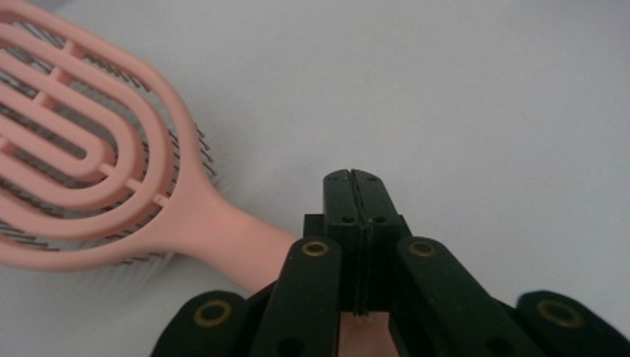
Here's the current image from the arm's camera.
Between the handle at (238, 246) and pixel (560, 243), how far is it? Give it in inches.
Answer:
Close to 5.0 in.
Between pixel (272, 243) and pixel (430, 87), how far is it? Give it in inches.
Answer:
Close to 4.3 in.
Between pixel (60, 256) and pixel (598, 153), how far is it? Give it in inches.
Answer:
Close to 8.3 in.
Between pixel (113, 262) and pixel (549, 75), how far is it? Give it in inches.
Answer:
Close to 8.1 in.
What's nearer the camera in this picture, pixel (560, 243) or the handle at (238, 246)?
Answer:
The handle at (238, 246) is nearer the lens.
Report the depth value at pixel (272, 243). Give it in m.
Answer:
The camera is 0.097 m from pixel (272, 243).
